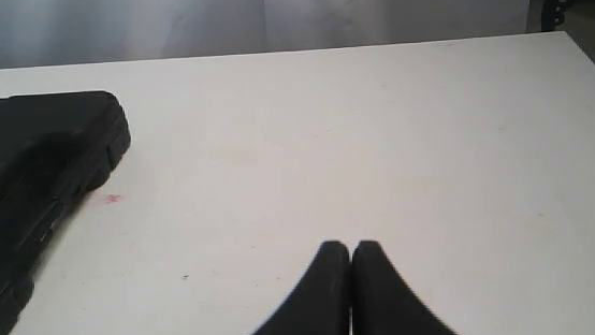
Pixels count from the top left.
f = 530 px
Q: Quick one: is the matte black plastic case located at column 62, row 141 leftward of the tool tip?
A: yep
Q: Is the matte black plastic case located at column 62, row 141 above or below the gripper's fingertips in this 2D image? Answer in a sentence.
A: The matte black plastic case located at column 62, row 141 appears above the gripper's fingertips in the 2D image.
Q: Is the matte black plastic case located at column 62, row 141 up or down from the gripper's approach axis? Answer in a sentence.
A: Move down.
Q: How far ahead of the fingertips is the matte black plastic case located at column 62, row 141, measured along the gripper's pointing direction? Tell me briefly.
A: About 31.4 cm.
